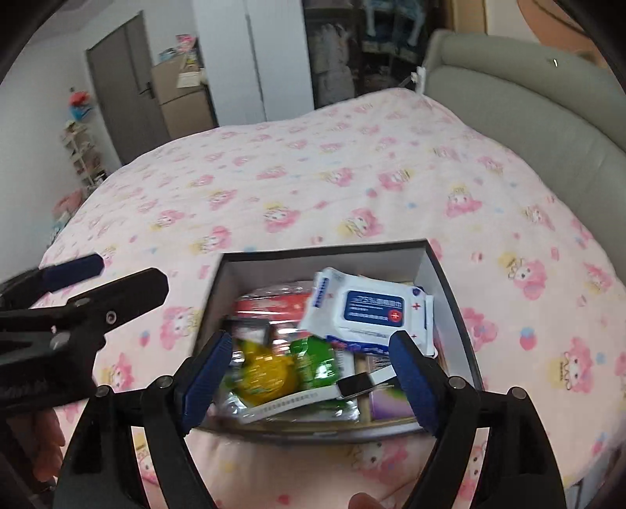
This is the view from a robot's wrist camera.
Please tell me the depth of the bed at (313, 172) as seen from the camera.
632 millimeters

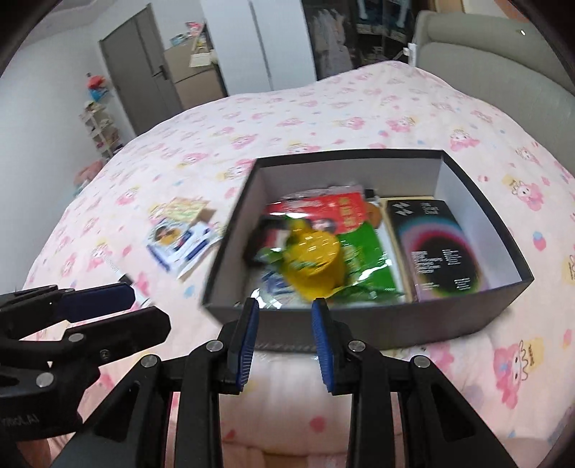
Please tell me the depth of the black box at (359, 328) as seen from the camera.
154 millimeters

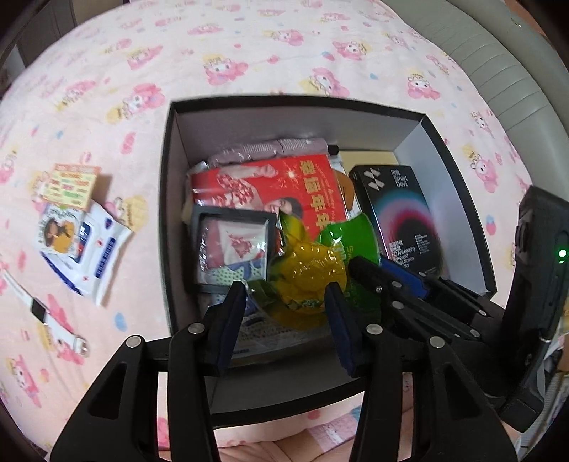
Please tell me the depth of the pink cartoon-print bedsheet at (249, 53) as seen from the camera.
308 millimeters

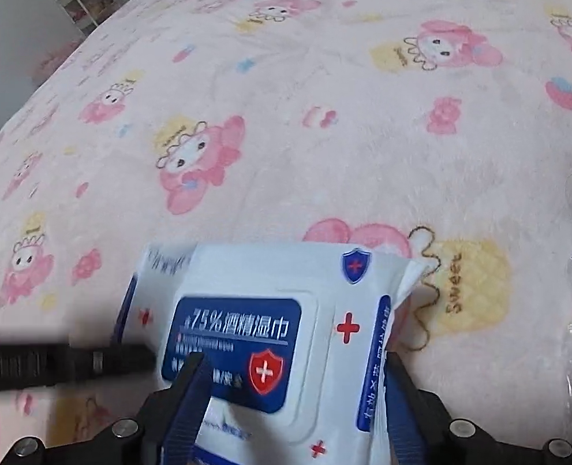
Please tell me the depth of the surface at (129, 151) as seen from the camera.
290 millimeters

